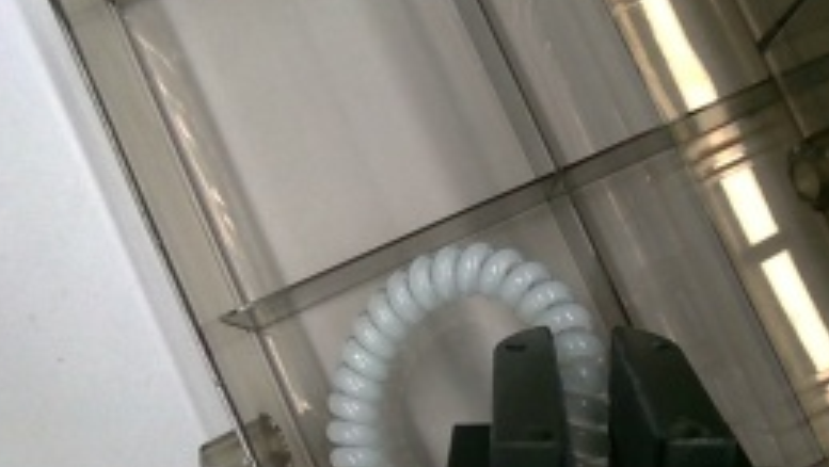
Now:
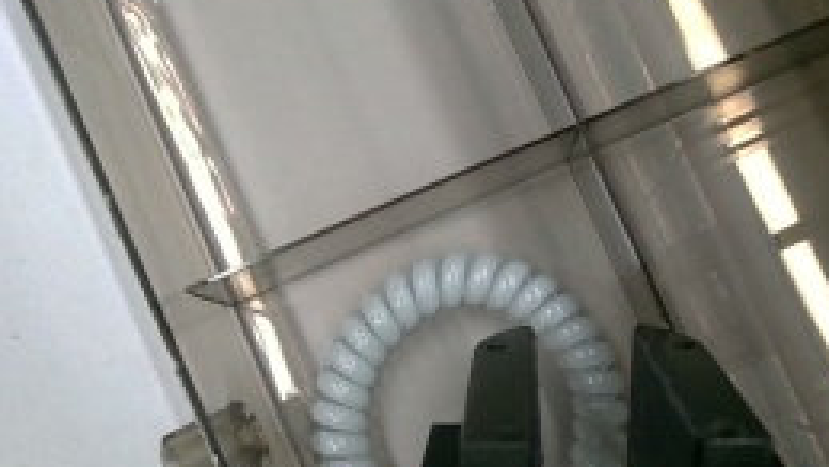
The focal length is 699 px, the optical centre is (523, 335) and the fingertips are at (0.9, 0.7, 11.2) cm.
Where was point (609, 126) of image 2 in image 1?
[584, 171]
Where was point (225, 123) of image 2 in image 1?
[246, 170]
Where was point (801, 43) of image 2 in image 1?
[749, 98]
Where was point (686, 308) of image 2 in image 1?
[656, 326]
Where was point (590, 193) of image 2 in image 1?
[568, 227]
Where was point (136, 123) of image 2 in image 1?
[169, 172]
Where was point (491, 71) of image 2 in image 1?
[480, 123]
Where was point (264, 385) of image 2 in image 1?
[283, 401]
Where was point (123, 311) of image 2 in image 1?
[156, 336]
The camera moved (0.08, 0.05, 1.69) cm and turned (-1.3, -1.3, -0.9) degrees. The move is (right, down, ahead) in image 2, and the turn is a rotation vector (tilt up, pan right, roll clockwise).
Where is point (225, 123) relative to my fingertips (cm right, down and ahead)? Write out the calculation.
Match in image 1: (246, 170)
Lens distortion: small
Without the rotation = (246, 170) rotated by (1.3, 1.3, 0.9) degrees = (265, 150)
Disparity in x = 265 - 225 = 40 px
Pixels from centre = 265 - 523 = -258 px
Depth = (focal length * move right - pixels from centre * move ahead) / disparity = (699 * 0.08 - (-258) * 1.69) / 40 = (55.92 - (-436.02)) / 40 = 491.94 / 40 = 12.3 cm
Right of the camera = (x - centre x) * depth / focal length = (225 - 523) * 12.3 / 699 = -5.2 cm
Down from the camera = (y - centre y) * depth / focal length = (123 - 335) * 12.3 / 699 = -3.7 cm
From the fingertips = (right, down, depth) - fingertips = (-5.2, -3.7, 12.3) - (0.9, 0.7, 11.2) = (-6.1, -4.4, 1.1) cm
Between the fingers? no
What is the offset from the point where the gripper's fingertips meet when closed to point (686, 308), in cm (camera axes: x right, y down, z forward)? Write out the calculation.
Match in image 1: (656, 326)
Lens distortion: small, but there's too little parallax to triangulate reliably
Depth by eye: about 12.7 cm
Right of the camera = (x - centre x) * depth / focal length = (686 - 523) * 12.7 / 699 = 3.0 cm
Down from the camera = (y - centre y) * depth / focal length = (308 - 335) * 12.7 / 699 = -0.5 cm
From the fingertips = (right, down, depth) - fingertips = (3.0, -0.5, 12.7) - (0.9, 0.7, 11.2) = (2.1, -1.2, 1.5) cm
Between the fingers? no
